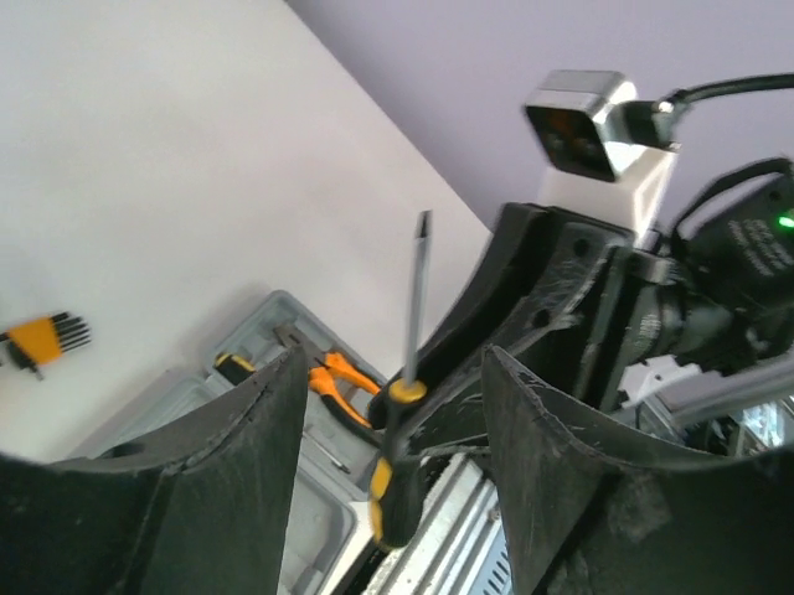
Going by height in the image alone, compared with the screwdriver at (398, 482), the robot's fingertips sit higher.
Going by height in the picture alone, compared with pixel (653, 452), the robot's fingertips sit higher.
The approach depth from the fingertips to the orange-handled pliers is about 6.9 inches.
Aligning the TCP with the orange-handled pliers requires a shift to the left.
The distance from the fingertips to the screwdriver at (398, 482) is 3.1 inches.
